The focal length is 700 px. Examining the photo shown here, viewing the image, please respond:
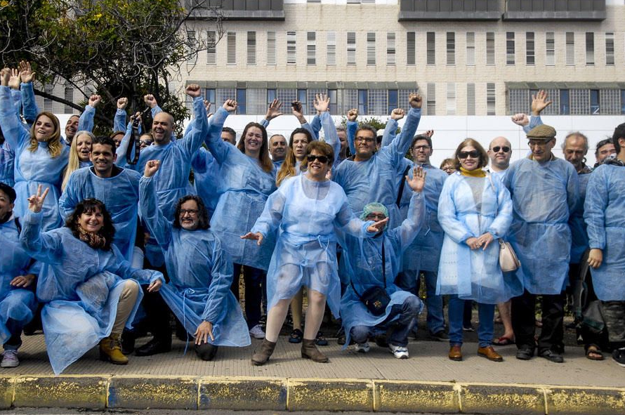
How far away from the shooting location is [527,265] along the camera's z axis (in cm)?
630

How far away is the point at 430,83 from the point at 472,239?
4145 centimetres

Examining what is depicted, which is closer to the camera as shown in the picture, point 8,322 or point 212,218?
point 8,322

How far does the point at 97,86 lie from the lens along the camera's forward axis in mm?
11113

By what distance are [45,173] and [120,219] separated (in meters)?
1.00

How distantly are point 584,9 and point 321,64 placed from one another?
57.3ft

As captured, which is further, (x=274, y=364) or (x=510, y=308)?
(x=510, y=308)

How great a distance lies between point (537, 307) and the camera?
30.3 ft

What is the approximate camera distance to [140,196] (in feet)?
19.7

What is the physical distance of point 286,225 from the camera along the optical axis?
6.01 metres

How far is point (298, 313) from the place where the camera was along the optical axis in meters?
6.79

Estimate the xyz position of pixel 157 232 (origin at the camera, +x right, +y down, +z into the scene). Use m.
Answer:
(-1.37, 0.22, 6.16)

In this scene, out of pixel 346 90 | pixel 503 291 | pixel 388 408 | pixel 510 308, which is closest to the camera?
pixel 388 408

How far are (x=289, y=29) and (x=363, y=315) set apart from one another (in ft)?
137

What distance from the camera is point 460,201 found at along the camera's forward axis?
627 cm

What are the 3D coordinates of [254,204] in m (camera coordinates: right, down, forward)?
(-0.57, -0.03, 6.88)

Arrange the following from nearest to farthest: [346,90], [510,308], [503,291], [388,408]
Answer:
[388,408] → [503,291] → [510,308] → [346,90]

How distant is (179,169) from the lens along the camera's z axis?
6.97 meters

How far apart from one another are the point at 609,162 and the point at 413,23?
41543 millimetres

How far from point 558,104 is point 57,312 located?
43786 mm

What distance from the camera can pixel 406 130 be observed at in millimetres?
6811

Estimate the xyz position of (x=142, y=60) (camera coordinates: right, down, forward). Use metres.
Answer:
(-2.58, -2.24, 10.57)

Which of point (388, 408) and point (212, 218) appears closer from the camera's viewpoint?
point (388, 408)
